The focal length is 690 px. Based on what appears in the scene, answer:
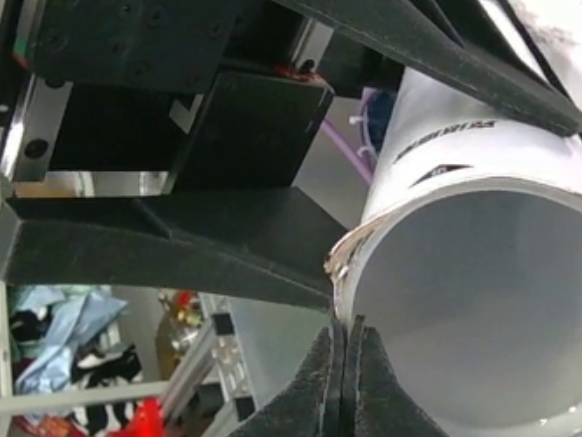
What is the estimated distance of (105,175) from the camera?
21.6 centimetres

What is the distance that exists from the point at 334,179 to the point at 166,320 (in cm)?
182.3

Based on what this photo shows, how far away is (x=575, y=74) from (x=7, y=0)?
0.364m

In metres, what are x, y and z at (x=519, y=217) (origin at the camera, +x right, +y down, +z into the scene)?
(0.057, 0.000, 0.165)

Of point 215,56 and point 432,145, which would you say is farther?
point 215,56

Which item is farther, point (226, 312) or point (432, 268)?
point (226, 312)

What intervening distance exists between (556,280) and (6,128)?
0.458 feet

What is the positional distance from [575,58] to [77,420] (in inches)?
76.36

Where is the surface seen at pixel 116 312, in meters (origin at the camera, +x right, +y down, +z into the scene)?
(-0.533, 0.291, 2.192)

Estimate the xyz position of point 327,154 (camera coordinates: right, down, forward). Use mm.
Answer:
(37, -62, 677)

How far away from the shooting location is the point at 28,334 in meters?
2.171

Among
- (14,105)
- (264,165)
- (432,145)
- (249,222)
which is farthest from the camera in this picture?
(264,165)

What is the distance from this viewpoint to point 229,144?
211 mm

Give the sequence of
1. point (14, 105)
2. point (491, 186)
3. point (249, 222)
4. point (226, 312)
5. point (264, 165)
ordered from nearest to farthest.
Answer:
point (491, 186)
point (14, 105)
point (249, 222)
point (264, 165)
point (226, 312)

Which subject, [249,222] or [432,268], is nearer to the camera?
[432,268]

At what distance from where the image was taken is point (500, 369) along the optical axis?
6.22 inches

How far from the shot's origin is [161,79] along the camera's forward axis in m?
0.180

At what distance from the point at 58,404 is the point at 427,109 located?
77.31 inches

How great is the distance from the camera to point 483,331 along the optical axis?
163mm

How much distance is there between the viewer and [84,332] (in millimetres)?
2116

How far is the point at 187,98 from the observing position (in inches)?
7.85

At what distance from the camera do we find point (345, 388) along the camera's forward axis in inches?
4.05

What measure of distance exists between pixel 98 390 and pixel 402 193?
79.79 inches
